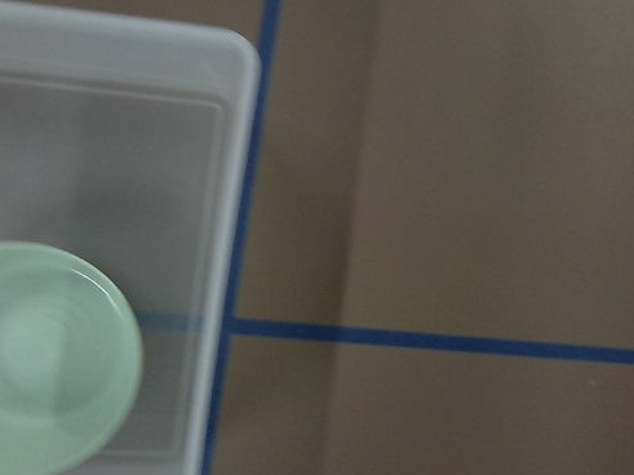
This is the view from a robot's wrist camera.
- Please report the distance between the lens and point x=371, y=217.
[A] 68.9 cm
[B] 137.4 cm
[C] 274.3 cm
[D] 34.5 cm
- D
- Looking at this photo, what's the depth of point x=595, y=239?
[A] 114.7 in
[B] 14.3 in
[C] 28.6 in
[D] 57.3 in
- B
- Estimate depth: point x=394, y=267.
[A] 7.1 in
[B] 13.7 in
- B
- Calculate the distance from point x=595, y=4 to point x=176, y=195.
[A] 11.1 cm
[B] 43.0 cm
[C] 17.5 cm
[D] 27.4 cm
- D
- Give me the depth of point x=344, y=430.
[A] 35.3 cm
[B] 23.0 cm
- A
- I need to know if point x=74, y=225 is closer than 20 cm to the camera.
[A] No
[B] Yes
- A
